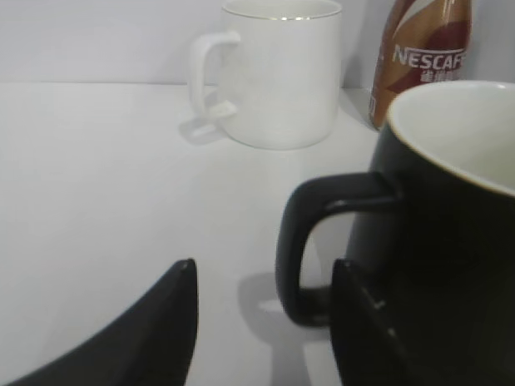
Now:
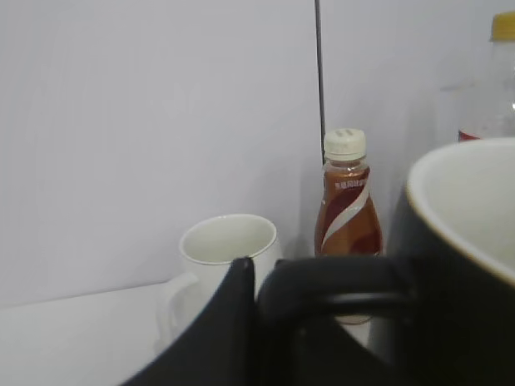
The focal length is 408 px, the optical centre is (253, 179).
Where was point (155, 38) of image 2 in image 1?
out of view
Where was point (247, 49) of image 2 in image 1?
out of view
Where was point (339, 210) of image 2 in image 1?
out of view
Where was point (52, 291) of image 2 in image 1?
[71, 71]
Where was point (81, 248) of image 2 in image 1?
[105, 22]
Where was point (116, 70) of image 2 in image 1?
out of view
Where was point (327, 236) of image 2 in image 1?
[402, 22]
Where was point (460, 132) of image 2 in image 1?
out of view
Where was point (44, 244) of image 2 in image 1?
[64, 8]
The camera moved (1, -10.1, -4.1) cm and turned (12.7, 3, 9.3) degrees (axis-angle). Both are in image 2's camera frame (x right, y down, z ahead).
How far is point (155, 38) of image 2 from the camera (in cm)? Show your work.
Same point in image 1: out of view, so can't triangulate
Depth ≈ 35.7 cm
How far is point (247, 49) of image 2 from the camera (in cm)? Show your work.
Same point in image 1: out of view, so can't triangulate
Depth ≈ 37.0 cm
